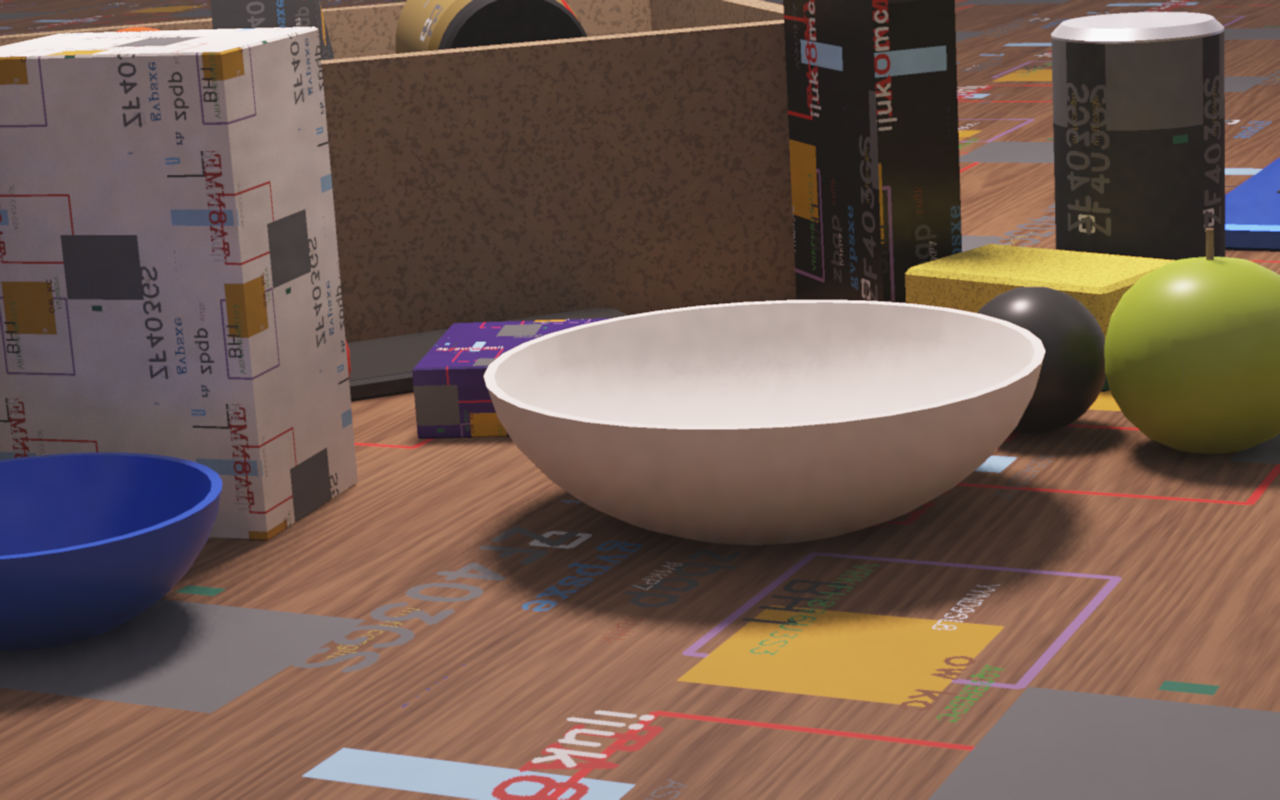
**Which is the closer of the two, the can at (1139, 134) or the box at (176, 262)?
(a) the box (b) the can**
(a) the box

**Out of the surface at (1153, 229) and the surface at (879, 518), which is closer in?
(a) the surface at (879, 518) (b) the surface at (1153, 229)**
(a) the surface at (879, 518)

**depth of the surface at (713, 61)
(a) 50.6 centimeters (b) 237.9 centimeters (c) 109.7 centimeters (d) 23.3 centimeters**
(c) 109.7 centimeters

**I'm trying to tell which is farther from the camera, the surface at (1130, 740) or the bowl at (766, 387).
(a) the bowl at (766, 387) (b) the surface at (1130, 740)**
(a) the bowl at (766, 387)

